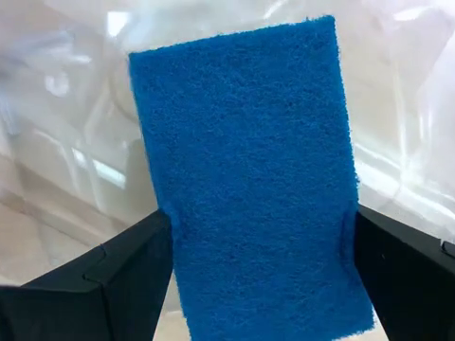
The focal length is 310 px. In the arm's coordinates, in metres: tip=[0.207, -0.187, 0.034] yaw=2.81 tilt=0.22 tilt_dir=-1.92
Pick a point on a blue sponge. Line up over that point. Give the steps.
Blue sponge: pixel (255, 170)
Where the gripper would land: (268, 220)
Offset right in the picture: about -0.006 m
Offset up in the picture: about 0.020 m
Picture right, in the arm's axes = (cos(yaw), sin(yaw)) = (cos(2.81), sin(2.81)) = (-0.946, 0.326)
Picture up, in the arm's axes = (-sin(yaw), cos(yaw)) = (-0.326, -0.946)
Move = offset right * picture right + offset up * picture up = -0.006 * (-0.946, 0.326) + 0.020 * (-0.326, -0.946) = (-0.001, -0.021) m
Target = tip + move = (0.207, -0.187) + (-0.001, -0.021) = (0.206, -0.208) m
Distance to move = sqrt((-0.001)^2 + (-0.021)^2) = 0.021 m
Lined up before moving (within 0.02 m)? 0.021 >= 0.02, so no
